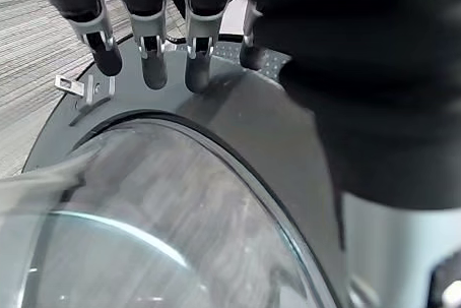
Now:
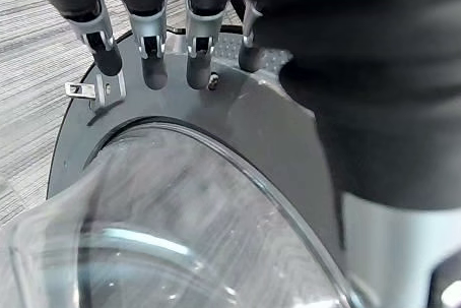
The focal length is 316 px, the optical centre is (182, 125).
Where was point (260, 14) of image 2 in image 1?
on the gripper
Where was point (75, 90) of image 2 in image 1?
moved
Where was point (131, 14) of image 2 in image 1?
on the gripper
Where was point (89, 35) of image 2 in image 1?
on the gripper
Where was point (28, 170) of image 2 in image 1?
out of view
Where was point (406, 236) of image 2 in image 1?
on the gripper
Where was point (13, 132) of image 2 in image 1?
out of view
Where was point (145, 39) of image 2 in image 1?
on the gripper
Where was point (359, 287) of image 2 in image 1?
on the gripper
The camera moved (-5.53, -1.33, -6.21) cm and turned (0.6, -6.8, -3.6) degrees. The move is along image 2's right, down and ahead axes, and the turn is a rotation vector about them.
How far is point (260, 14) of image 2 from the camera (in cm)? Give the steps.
Same point in image 1: it moves with the camera, so can't triangulate
Estimated depth ≈ 6.6 cm
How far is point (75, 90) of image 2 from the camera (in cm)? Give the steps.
Same point in image 1: it moved, so can't triangulate
Estimated depth ≈ 21.8 cm
